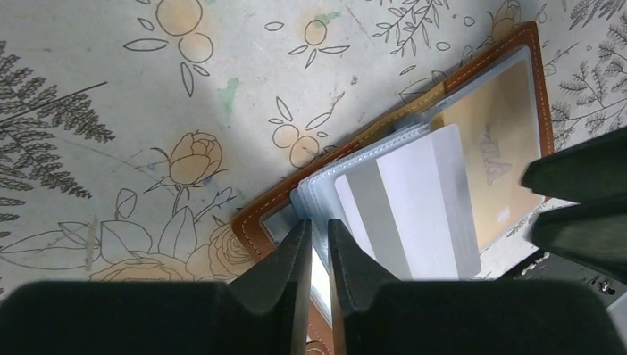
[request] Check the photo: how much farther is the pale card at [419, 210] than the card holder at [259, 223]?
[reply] 2.4cm
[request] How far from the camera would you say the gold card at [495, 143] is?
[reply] 17.9cm
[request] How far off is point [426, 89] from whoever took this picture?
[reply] 15.7cm
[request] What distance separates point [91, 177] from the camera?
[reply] 11.5cm
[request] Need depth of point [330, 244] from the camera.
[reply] 13.5cm
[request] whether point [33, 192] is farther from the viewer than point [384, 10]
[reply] no
